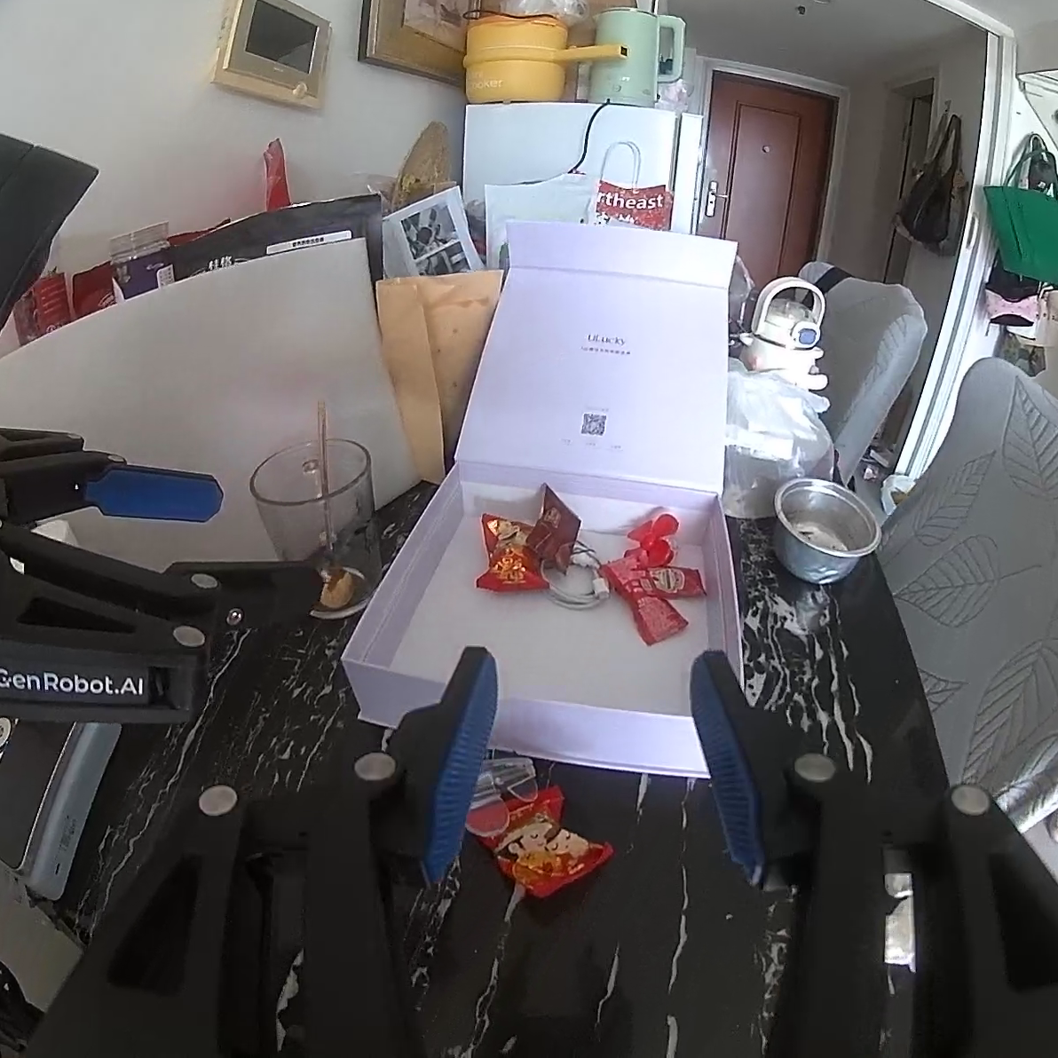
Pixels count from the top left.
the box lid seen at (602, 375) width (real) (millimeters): 223
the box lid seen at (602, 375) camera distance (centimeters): 47
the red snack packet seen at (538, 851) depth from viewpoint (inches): 9
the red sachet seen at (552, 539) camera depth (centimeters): 41
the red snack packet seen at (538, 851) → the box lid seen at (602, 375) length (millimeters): 378
